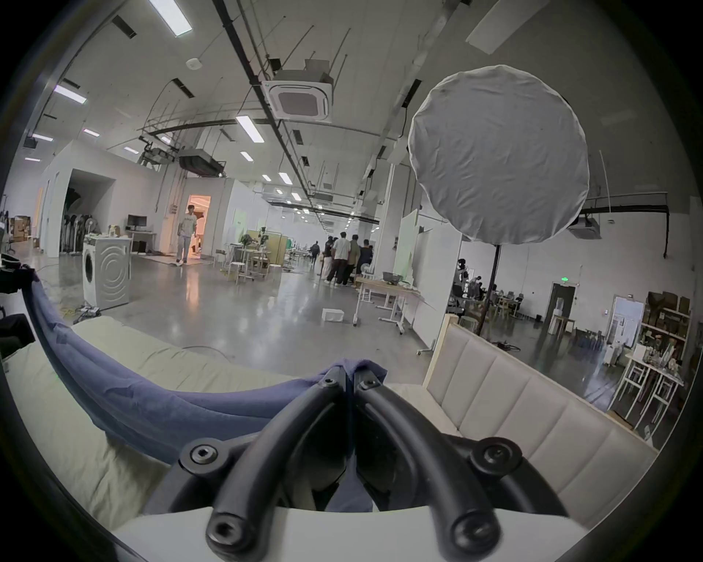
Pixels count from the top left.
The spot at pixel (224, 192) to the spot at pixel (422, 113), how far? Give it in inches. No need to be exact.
around 287 inches
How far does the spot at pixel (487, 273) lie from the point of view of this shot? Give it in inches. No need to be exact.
around 324 inches
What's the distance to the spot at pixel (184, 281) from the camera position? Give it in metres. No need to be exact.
around 3.50 metres
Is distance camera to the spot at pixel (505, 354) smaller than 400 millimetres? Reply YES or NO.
NO
